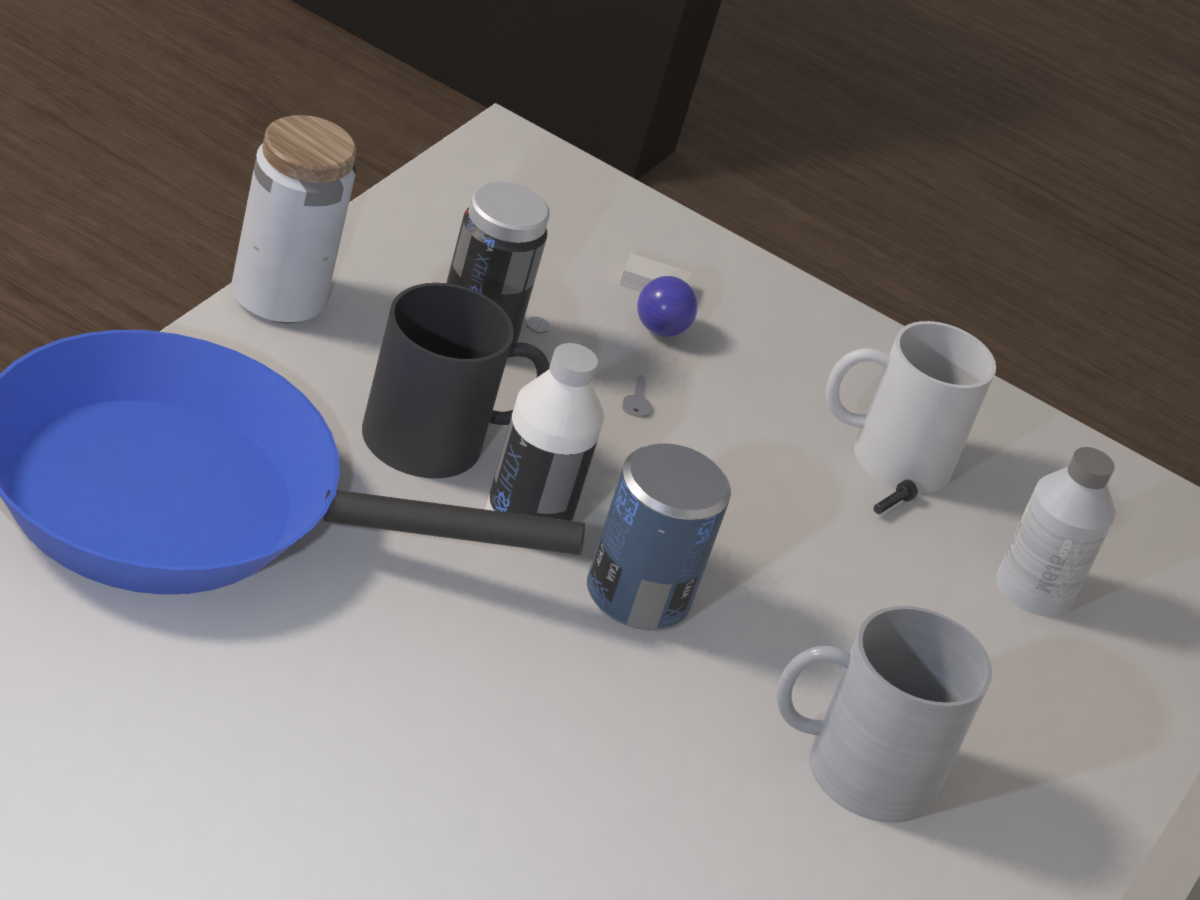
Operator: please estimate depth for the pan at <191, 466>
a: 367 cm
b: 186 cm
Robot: b: 186 cm
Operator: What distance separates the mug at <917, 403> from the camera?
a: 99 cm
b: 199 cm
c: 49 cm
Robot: b: 199 cm
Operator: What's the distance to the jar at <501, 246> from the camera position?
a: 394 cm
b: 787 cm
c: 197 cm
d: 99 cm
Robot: c: 197 cm
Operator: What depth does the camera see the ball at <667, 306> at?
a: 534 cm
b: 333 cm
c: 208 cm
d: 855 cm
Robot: c: 208 cm
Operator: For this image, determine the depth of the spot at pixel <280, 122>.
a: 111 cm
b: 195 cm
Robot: b: 195 cm
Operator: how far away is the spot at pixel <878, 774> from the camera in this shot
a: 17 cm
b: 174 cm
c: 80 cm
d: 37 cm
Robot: b: 174 cm
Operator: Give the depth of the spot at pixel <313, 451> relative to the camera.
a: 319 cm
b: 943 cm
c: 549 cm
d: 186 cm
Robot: d: 186 cm
